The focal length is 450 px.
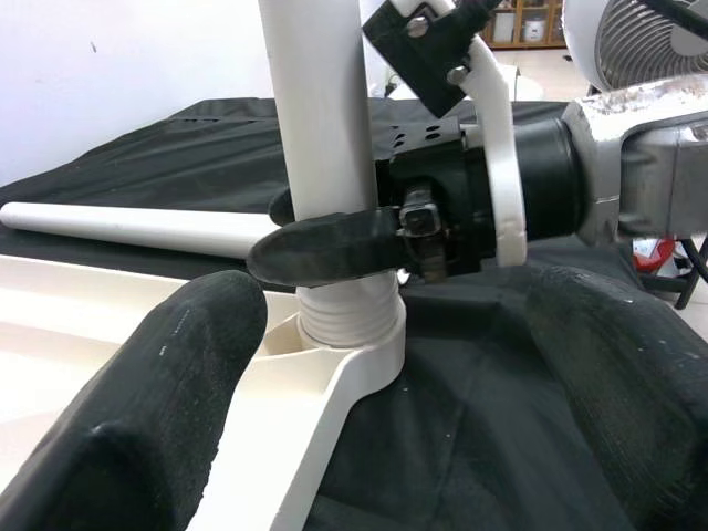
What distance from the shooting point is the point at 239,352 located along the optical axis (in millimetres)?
86

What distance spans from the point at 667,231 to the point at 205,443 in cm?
17.4

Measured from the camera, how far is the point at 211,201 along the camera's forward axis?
15.72 inches

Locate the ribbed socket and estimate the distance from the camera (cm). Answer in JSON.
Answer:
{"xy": [347, 322], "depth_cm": 20.8}

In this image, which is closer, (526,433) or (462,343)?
(526,433)

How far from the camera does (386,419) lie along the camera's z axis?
21.0cm

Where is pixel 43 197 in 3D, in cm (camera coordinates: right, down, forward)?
(-30.6, -5.6, 43.1)

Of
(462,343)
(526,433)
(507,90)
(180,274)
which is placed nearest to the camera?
(507,90)

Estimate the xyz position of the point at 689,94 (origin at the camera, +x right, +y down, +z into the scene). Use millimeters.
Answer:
(119, -56, 155)

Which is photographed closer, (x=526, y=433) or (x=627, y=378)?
(x=627, y=378)

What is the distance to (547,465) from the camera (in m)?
0.184

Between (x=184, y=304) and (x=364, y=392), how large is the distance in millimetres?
152

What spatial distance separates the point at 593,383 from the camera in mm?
76

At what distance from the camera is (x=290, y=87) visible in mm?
177

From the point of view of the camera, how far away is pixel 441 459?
190 mm

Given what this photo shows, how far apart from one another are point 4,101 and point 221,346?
58.4cm

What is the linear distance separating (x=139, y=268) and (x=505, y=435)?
26.3cm

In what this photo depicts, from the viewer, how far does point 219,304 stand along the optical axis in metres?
0.082
